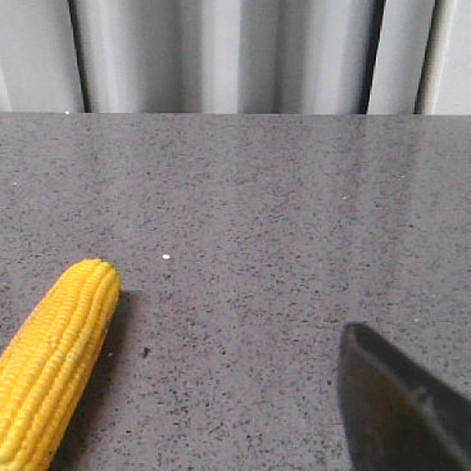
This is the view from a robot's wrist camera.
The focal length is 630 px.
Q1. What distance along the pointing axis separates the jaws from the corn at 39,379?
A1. 17.5 centimetres

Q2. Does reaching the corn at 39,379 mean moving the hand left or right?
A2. left

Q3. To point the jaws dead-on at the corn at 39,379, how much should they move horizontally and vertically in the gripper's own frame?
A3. left 6.0 centimetres; down 13.1 centimetres

